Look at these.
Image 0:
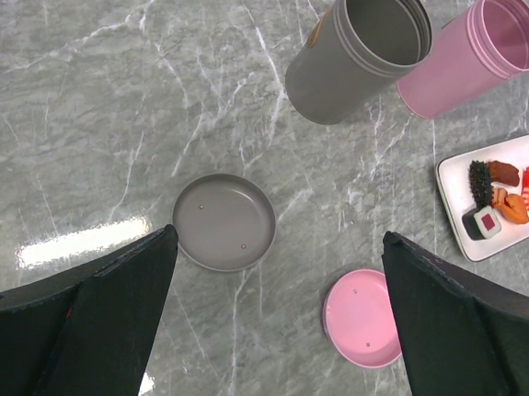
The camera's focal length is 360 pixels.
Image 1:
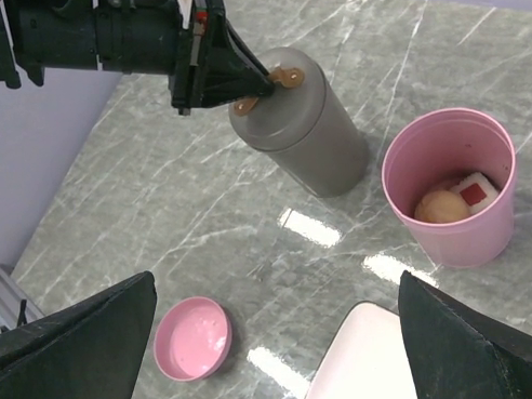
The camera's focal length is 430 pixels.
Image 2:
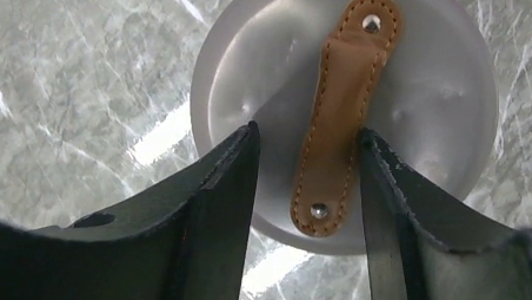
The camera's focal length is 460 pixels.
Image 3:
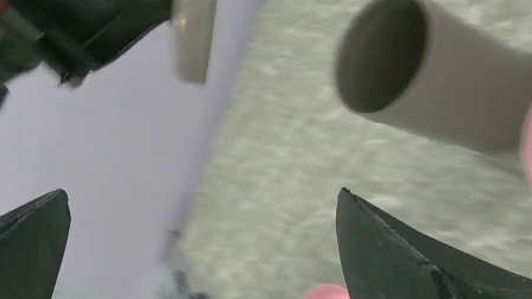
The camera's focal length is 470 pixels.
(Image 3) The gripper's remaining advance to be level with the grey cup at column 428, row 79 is 17.7 centimeters.
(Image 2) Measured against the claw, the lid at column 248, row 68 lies left.
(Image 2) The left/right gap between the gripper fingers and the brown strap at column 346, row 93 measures 1.2 centimeters right.
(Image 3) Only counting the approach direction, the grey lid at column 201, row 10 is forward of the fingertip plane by 16.8 centimeters.
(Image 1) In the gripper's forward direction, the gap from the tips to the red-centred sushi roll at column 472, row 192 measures 24.1 centimeters.
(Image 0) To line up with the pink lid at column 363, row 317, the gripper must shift right.
